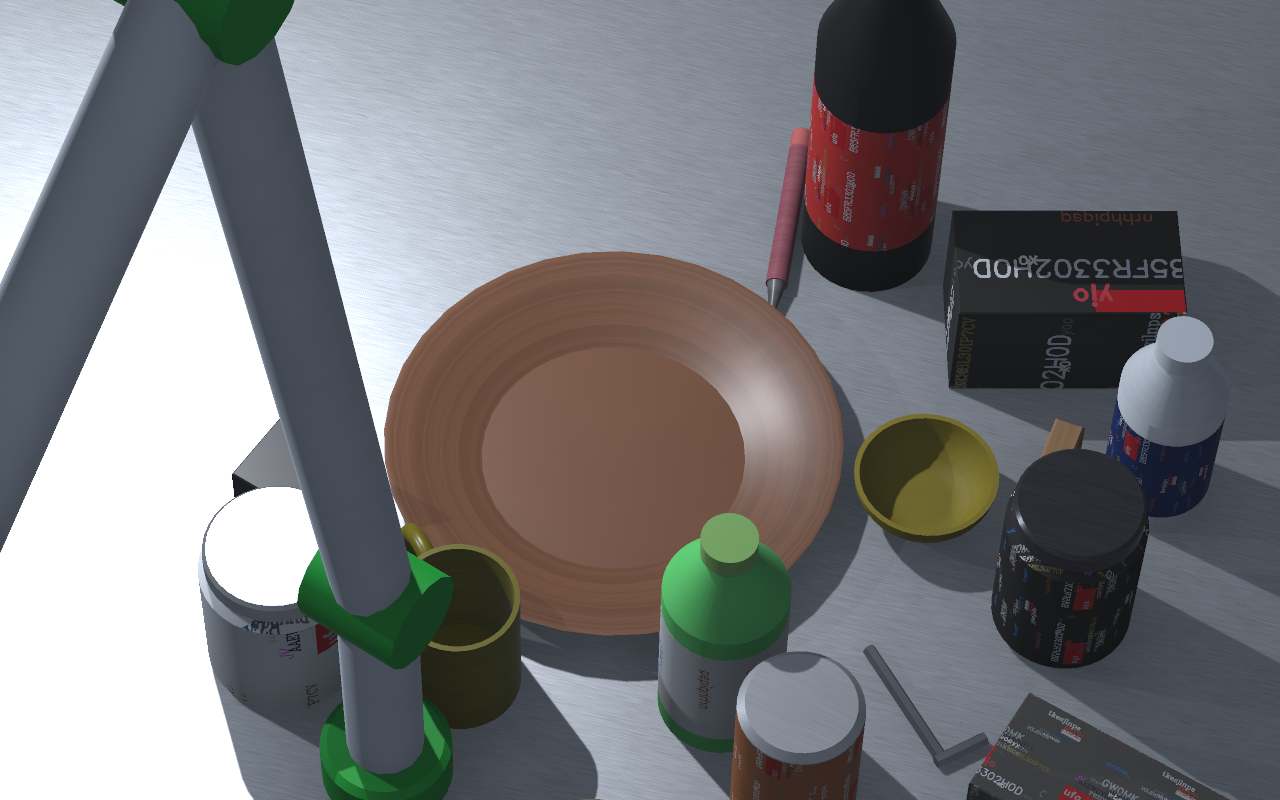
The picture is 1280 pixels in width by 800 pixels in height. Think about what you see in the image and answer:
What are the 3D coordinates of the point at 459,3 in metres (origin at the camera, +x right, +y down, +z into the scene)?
(-0.109, -0.239, 2.571)

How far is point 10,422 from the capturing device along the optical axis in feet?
5.183

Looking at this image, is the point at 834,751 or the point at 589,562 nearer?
the point at 834,751

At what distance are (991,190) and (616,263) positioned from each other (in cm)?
23.2

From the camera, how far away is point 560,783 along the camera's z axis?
7.462 ft

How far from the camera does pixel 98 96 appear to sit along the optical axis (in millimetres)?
1598

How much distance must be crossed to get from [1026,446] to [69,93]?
1.994 ft

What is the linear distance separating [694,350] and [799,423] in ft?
0.263

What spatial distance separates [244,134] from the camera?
169.0 centimetres

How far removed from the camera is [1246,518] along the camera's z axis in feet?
7.791

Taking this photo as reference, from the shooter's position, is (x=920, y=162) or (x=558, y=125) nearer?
(x=920, y=162)

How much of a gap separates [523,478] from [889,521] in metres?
0.207

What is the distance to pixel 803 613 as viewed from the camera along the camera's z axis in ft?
7.663

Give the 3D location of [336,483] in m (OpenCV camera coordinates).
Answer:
(-0.140, 0.039, 1.968)

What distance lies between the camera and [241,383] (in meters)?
2.415

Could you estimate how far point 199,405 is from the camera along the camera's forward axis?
2.406m

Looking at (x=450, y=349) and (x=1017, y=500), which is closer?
(x=1017, y=500)
